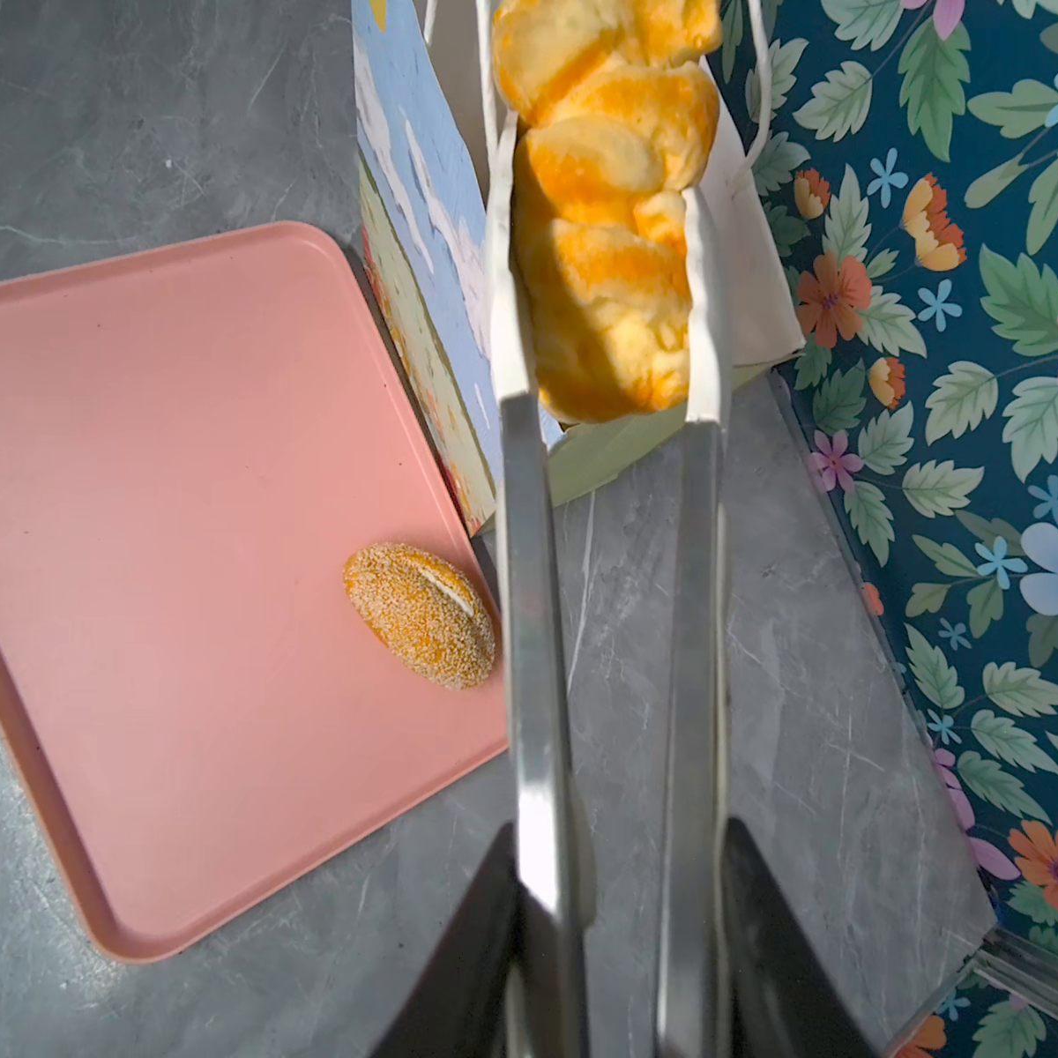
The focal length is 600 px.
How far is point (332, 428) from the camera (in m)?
0.419
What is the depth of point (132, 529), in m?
0.369
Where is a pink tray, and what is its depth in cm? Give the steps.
Pixel: (142, 548)
Opposite edges: (76, 267), (331, 856)
Span in pixels = √((331 - 76)² + (856 - 267)²) = 642 px
Physical span ≈ 38.7 cm
Depth = focal length × physical span / span in pixels = 600 × 38.7 / 642 = 36.2 cm
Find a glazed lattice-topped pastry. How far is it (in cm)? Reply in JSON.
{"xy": [609, 231], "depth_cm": 11.6}
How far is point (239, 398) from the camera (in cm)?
40.1
